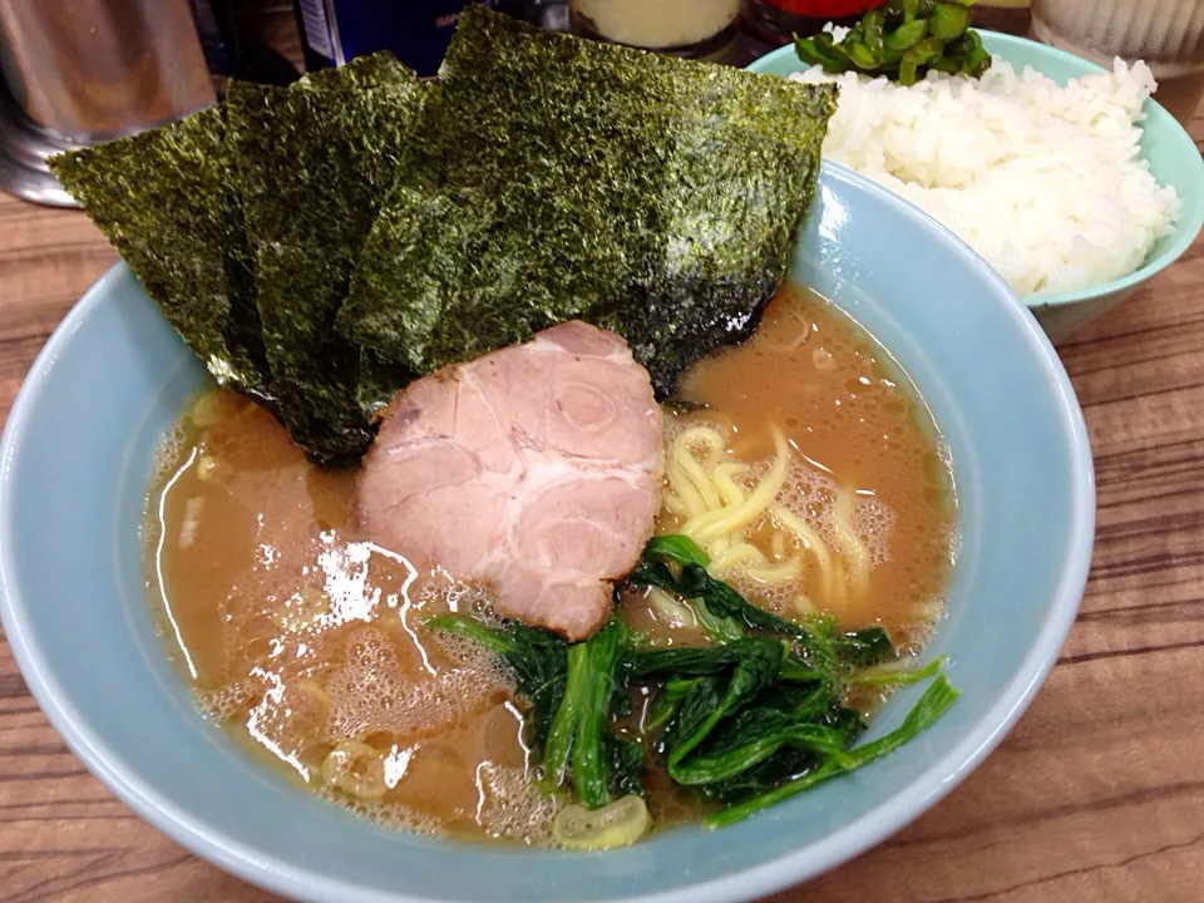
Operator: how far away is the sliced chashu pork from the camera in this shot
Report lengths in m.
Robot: About 0.293 m
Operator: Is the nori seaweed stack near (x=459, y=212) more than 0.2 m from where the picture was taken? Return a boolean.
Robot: True
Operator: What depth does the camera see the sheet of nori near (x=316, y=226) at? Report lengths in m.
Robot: About 0.295 m
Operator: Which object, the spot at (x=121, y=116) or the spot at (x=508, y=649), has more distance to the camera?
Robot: The spot at (x=121, y=116)
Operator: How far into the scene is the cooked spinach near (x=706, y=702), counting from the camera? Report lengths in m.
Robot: About 0.262 m
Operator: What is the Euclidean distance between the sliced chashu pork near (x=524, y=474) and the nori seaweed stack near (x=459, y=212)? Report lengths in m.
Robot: About 0.060 m
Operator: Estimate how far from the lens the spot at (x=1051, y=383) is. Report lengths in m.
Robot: About 0.274 m
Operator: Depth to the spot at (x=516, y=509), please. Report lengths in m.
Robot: About 0.289 m
